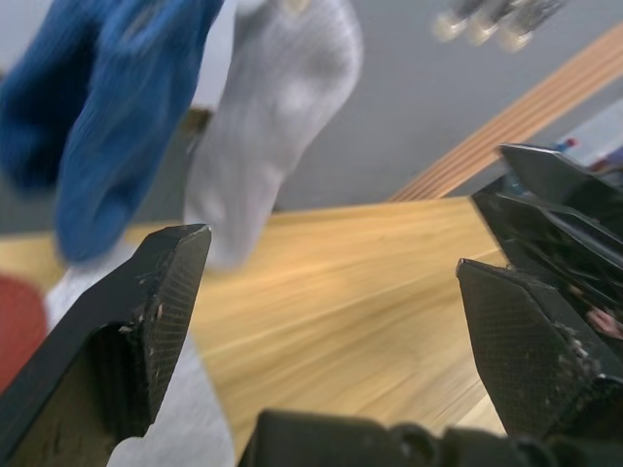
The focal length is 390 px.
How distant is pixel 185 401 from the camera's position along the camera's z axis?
8.96 inches

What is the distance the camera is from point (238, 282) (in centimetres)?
30.3

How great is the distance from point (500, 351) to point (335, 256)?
29.4 centimetres

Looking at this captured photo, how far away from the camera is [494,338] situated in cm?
8.4

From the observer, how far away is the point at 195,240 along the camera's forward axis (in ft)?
0.291

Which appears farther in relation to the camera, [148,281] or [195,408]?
[195,408]

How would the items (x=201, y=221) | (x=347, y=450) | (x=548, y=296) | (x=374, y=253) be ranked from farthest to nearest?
1. (x=374, y=253)
2. (x=201, y=221)
3. (x=548, y=296)
4. (x=347, y=450)

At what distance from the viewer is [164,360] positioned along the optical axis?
0.235 ft

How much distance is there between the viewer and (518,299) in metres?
0.078

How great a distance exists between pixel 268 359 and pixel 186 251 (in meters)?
0.211

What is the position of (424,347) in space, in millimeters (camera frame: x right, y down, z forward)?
(107, 109, 357)

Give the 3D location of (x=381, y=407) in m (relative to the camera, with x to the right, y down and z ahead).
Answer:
(0.055, 0.137, 0.297)

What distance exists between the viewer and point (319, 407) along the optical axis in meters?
0.273

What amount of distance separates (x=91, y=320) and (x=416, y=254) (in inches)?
16.56

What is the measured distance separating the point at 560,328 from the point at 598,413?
0.014 m

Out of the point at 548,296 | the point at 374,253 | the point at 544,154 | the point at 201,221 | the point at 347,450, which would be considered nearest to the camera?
the point at 347,450

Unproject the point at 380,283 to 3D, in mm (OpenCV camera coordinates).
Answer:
(70, 52, 383)

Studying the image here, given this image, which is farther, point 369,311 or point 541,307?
point 369,311

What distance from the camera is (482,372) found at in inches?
3.54

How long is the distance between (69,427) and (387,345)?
308 millimetres

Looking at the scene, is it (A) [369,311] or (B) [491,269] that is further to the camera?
(A) [369,311]

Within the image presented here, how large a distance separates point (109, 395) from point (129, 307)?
0.049 feet

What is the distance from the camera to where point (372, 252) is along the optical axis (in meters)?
0.408
